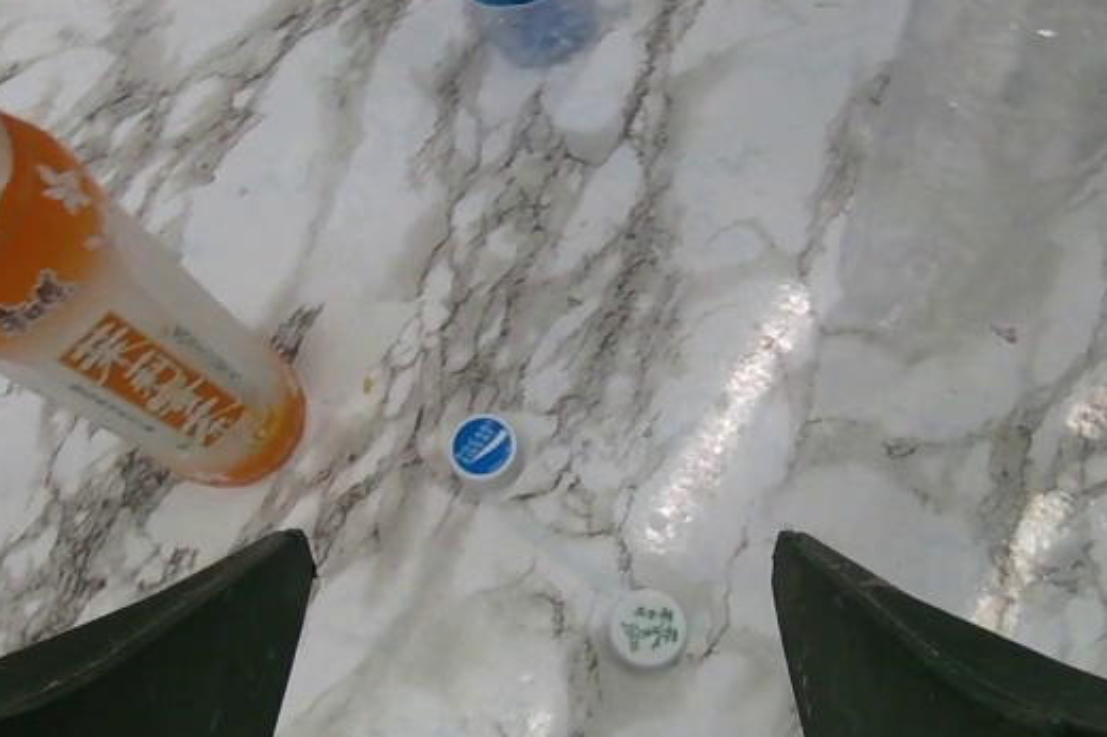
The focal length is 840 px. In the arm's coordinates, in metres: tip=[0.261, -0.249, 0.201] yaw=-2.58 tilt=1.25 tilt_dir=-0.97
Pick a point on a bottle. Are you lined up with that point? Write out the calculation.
Bottle: pixel (22, 268)
Spot straight below the gripper: (618, 669)
Gap right in the picture ≈ -0.136 m
Gap up in the picture ≈ 0.081 m
Picture right, in the arm's axes = (cos(yaw), sin(yaw)) = (cos(-2.58), sin(-2.58)) = (-0.846, -0.533)
Picture up, in the arm's axes = (-sin(yaw), cos(yaw)) = (0.533, -0.846)
Move = gap right × picture right + gap up × picture up = -0.136 × (-0.846, -0.533) + 0.081 × (0.533, -0.846) = (0.158, 0.004) m
Goal = tip + move = (0.261, -0.249) + (0.158, 0.004) = (0.419, -0.245) m
Length of the move = √(0.158² + 0.004²) = 0.158 m
Lined up (within 0.02 m)? 0.158 ≥ 0.02, so no
